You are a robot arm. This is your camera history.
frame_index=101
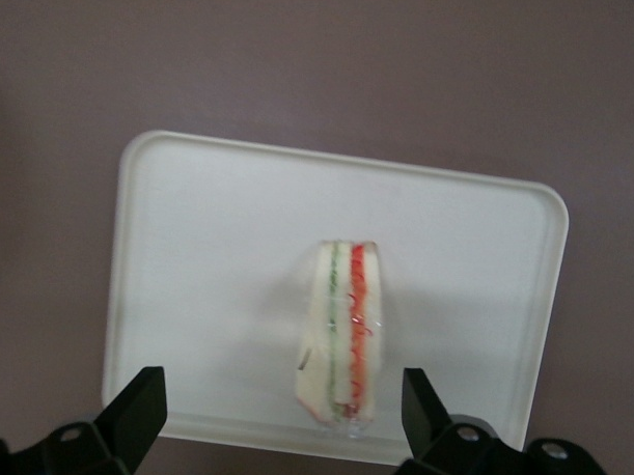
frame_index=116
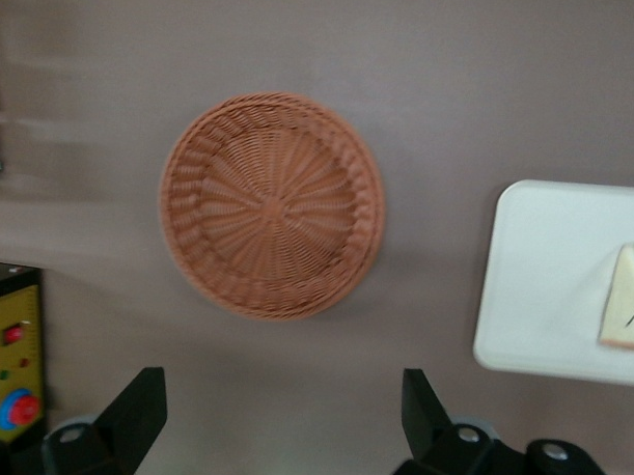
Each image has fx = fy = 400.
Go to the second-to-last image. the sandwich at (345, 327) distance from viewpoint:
31.0 cm
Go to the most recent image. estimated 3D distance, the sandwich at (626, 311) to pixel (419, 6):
48.8 cm
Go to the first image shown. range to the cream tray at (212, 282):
35.3 cm
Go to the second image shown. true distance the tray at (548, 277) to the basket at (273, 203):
38.9 cm
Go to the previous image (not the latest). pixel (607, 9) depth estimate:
33.6 cm
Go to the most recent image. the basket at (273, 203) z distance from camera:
55.5 cm
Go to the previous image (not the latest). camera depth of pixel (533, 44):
33.8 cm
